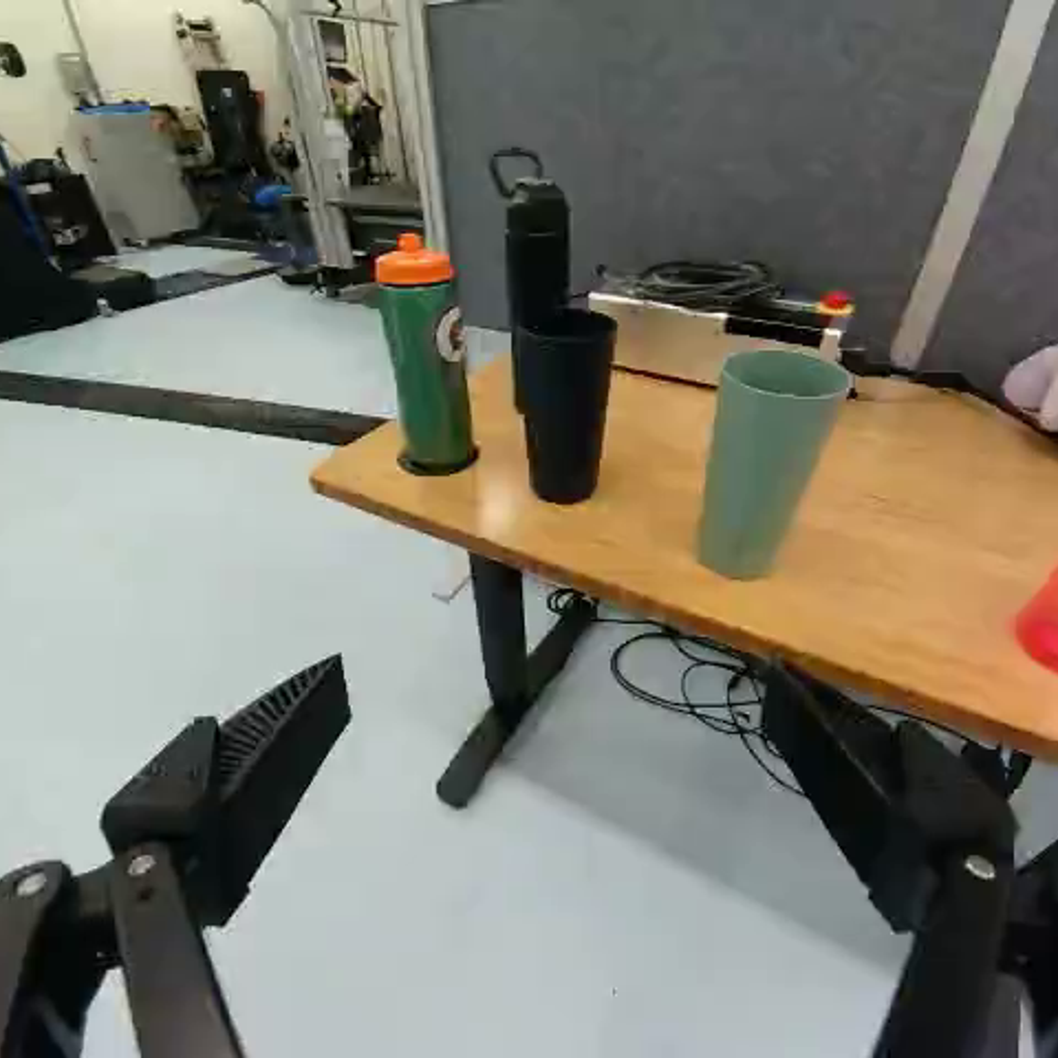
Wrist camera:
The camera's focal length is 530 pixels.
I'm about to grab the black cup at pixel x=565, y=351. How wide is it (m)? Just the number.
Answer: 0.079
Before I pick it up, is the green cup at pixel x=781, y=397 wider than 0.031 meters? (yes/no)
Answer: Yes.
What is the true length of the green cup at pixel x=781, y=397, not its size in pixels (m)? Just the number.
Answer: 0.174
